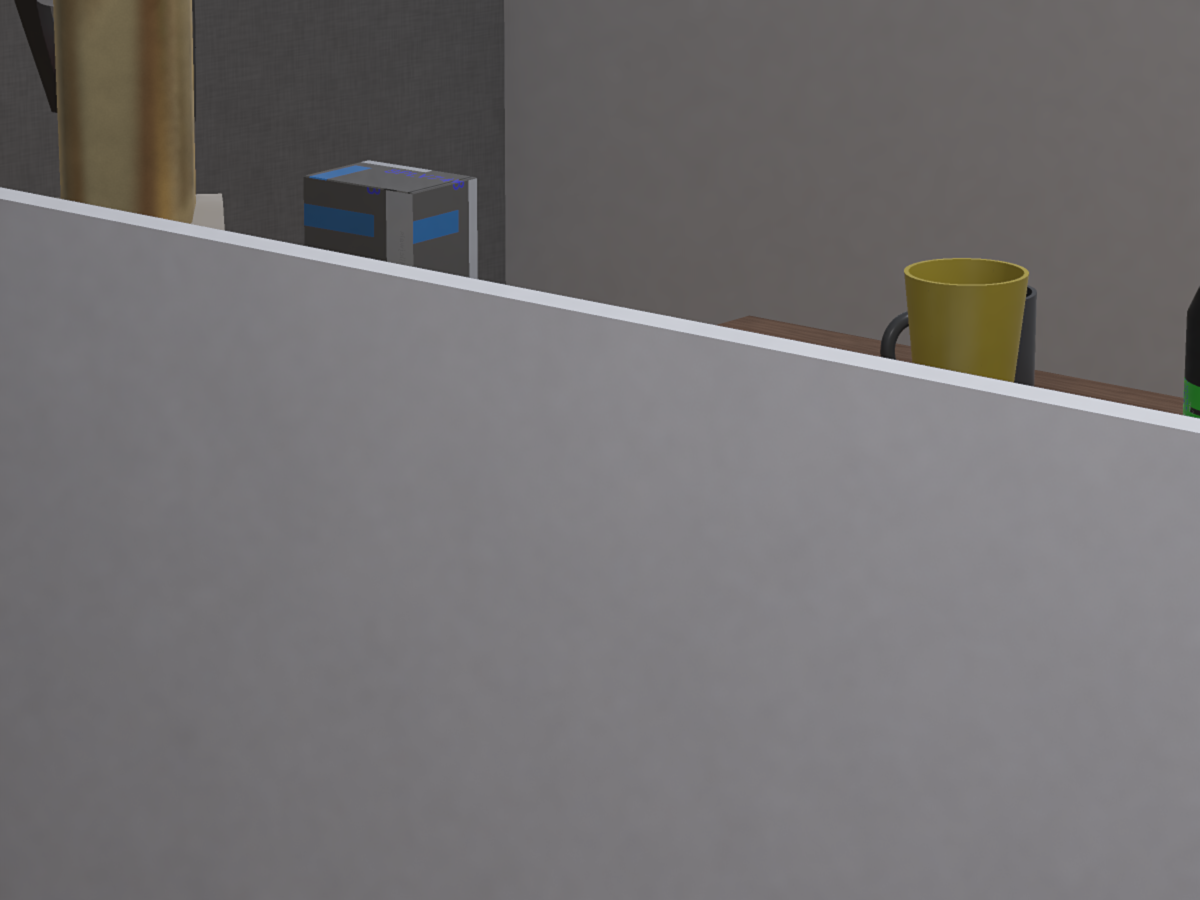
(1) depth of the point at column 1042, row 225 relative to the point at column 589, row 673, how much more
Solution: 13.0 ft
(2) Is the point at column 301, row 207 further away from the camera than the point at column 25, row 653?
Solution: yes
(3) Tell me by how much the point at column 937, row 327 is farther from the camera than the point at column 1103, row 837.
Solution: 2.9 ft
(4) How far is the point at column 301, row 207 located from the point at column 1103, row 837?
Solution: 15.4 ft
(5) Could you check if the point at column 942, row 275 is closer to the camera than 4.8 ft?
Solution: no
